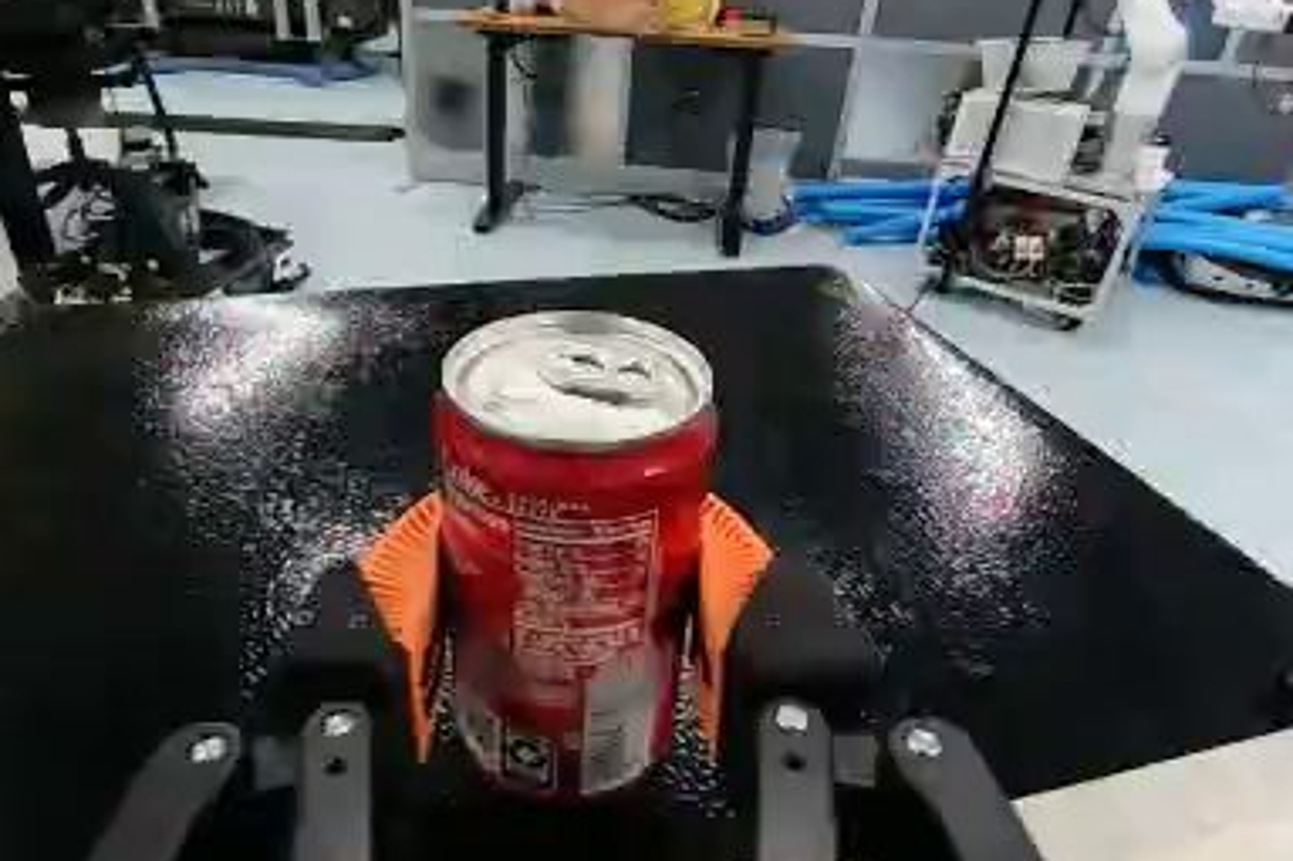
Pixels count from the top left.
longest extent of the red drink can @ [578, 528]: 0.4ft.
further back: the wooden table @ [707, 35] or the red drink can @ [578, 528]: The wooden table.
